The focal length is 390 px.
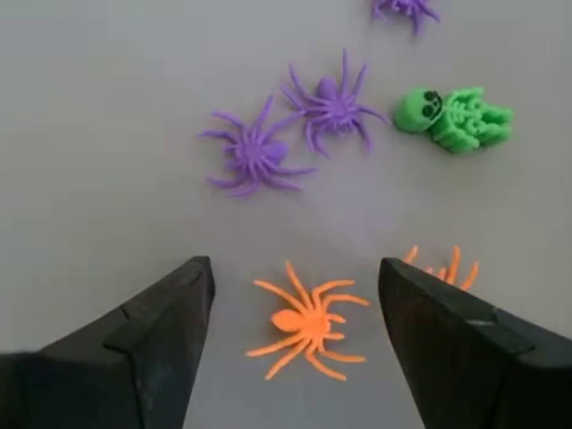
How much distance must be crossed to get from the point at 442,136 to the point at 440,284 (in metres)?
0.048

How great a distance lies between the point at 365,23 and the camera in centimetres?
11.5

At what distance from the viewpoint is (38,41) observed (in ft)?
0.306

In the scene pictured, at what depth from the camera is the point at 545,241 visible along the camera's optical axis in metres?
0.123

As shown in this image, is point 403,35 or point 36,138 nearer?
point 36,138

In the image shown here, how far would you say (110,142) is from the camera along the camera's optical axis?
96 mm

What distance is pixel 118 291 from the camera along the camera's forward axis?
0.094m

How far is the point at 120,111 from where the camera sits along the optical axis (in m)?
0.097

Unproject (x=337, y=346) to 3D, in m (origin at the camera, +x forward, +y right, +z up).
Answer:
(0.107, 0.014, -0.036)

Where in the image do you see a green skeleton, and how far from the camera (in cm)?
(455, 119), 11.2 cm

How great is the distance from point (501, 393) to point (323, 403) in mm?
51

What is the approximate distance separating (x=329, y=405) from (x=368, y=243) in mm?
45

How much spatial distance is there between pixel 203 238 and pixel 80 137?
4.1 centimetres

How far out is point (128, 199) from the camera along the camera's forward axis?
0.096 meters

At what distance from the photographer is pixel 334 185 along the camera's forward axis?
0.110 meters

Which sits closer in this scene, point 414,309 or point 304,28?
point 414,309

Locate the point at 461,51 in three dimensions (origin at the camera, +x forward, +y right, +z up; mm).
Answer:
(122, 54, 50)
